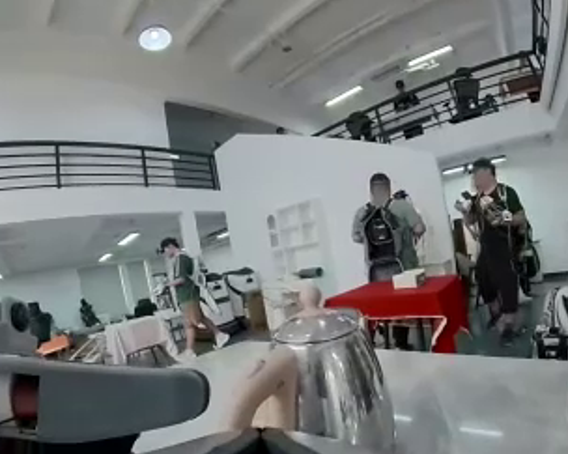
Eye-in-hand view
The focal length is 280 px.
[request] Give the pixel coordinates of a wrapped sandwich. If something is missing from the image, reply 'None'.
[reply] None
[request] Camera-to-point at (81, 62) range? Measure in feet. Reply in plain English.
[reply] I'd estimate 14.1ft.
[request] Which object has the greater depth, the point at (92, 193) or the kettle near (331, 368)? Reply in plain English. If something is missing from the image, reply 'None'.
[reply] It's the point at (92, 193).
